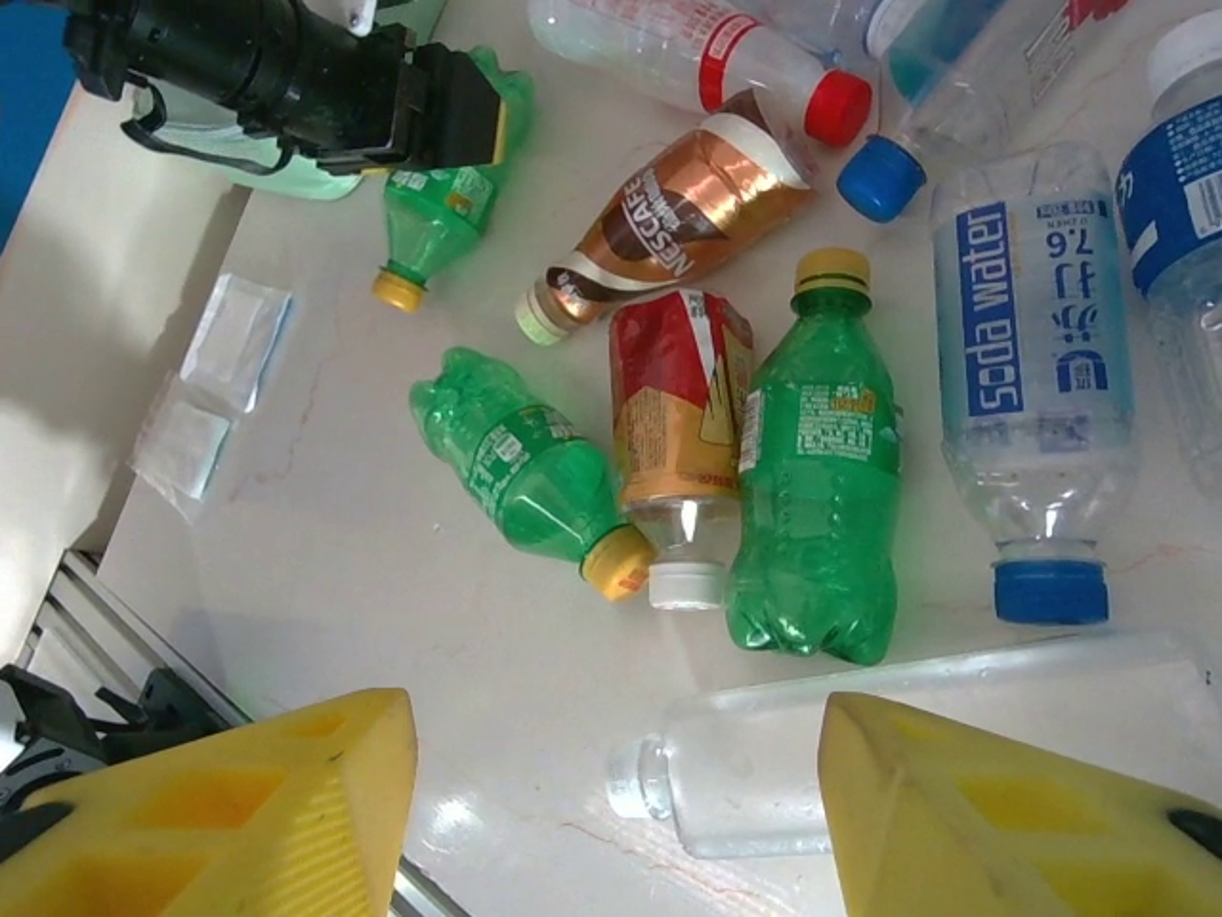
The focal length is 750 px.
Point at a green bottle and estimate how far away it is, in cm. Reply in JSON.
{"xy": [812, 577], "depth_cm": 26.2}
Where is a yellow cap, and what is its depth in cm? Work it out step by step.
Location: (617, 564)
Opposite edges: (597, 587), (646, 538)
Span in pixels = sqrt((646 - 597)**2 + (587 - 538)**2) = 69 px
Physical span ~ 2.9 cm
Distance = focal length * physical span / span in pixels = 750 * 2.9 / 69 = 31.5 cm
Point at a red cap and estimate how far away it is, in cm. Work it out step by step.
Location: (837, 109)
Opposite edges: (811, 95), (864, 122)
Span in pixels = sqrt((864 - 811)**2 + (122 - 95)**2) = 59 px
Physical span ~ 2.8 cm
Distance = focal length * physical span / span in pixels = 750 * 2.8 / 59 = 35.6 cm
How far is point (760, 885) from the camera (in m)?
0.30
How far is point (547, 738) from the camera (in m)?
0.36
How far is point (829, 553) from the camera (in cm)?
26.2
